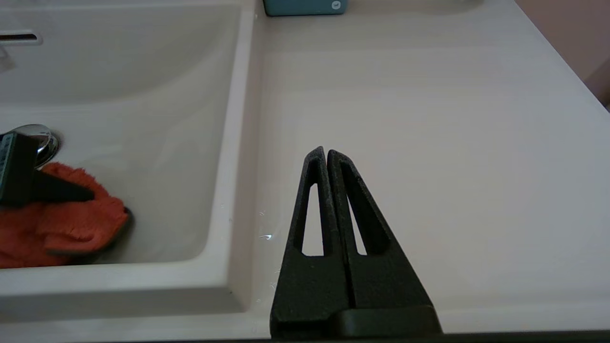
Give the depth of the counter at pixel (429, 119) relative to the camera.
33.0 centimetres
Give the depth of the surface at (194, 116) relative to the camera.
36.7 centimetres
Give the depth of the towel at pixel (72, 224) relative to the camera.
24.8 centimetres
